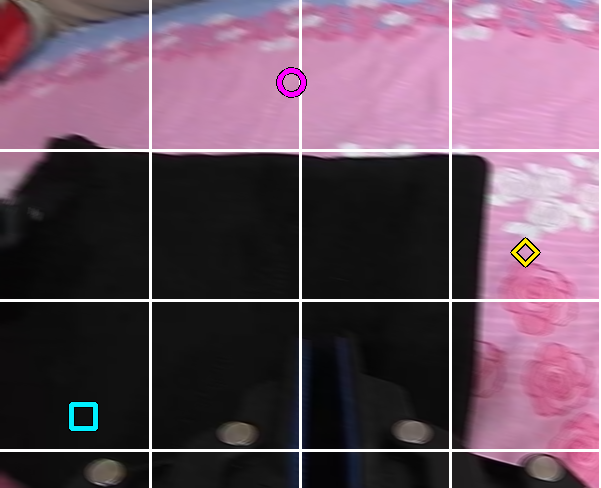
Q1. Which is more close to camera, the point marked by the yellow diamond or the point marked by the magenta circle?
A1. Between the point marked by the yellow diamond and the point marked by the magenta circle, the lens is nearest to the point marked by the yellow diamond.

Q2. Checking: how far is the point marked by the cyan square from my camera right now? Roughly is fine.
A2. From the lens, the point marked by the cyan square is about 163 mm away.

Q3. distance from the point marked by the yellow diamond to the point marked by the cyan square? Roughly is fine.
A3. Measured point to point, the point marked by the yellow diamond and the point marked by the cyan square are 228 mm apart.

